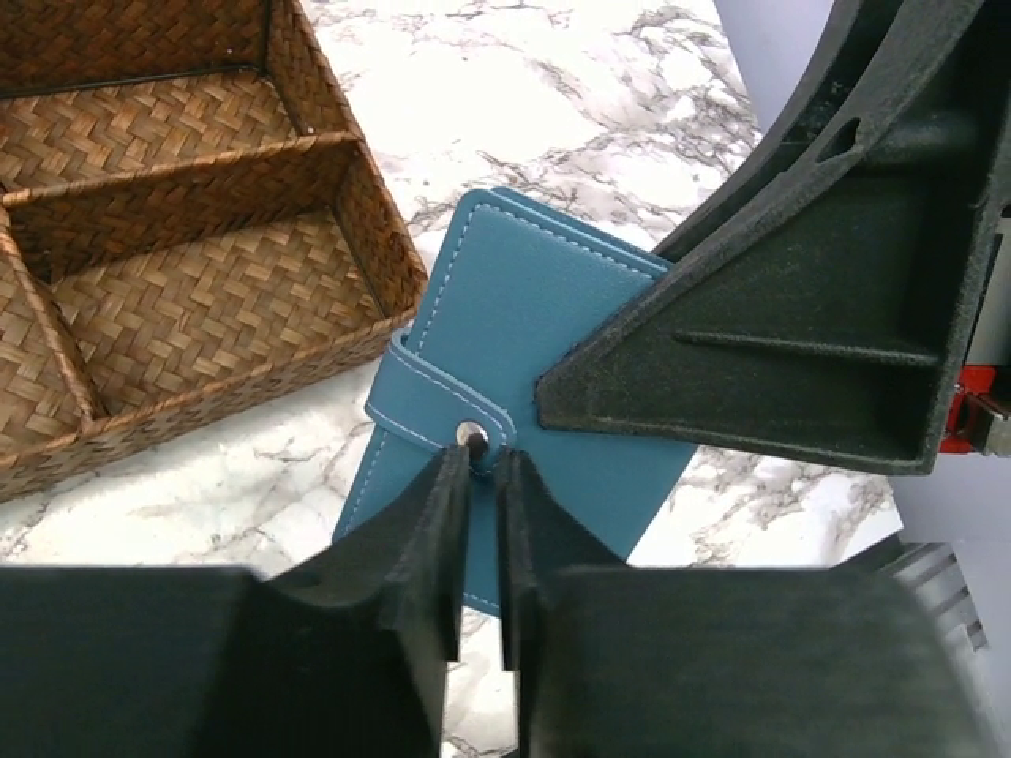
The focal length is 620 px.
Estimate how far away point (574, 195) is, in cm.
45.1
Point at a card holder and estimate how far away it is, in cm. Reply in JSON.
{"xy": [528, 277], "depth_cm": 13.6}
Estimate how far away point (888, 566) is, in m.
0.51
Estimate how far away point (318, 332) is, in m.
0.35
